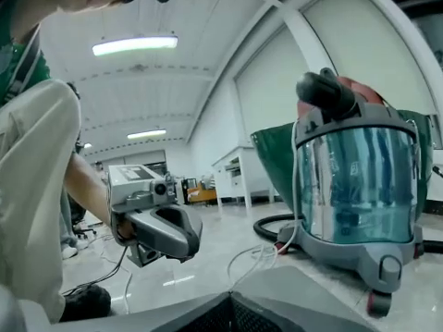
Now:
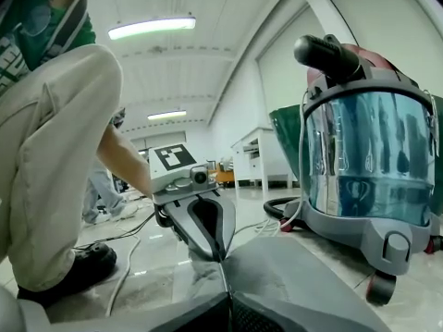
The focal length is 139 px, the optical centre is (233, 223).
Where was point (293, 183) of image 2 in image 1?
[275, 198]
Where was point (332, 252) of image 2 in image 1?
[330, 273]
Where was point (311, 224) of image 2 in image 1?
[307, 248]
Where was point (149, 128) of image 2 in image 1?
[128, 146]
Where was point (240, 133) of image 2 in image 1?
[221, 152]
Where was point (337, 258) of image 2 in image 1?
[335, 278]
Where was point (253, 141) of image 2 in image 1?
[234, 159]
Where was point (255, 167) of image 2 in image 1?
[237, 185]
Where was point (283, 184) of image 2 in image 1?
[265, 199]
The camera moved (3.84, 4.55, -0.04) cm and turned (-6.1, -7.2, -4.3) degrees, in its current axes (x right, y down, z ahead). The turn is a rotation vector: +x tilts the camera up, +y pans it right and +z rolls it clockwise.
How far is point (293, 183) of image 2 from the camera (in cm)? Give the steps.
In image 1: (275, 198)
Lens distortion: small
Without the rotation = (275, 198) rotated by (6.1, 7.2, 4.3) degrees = (299, 185)
Disparity in x = 299 - 293 = 6 px, too small to triangulate
Depth by eye ≈ 176.9 cm
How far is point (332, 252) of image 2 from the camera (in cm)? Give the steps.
In image 1: (330, 273)
Lens distortion: too large to triangulate
Depth by eye ≈ 28.4 cm
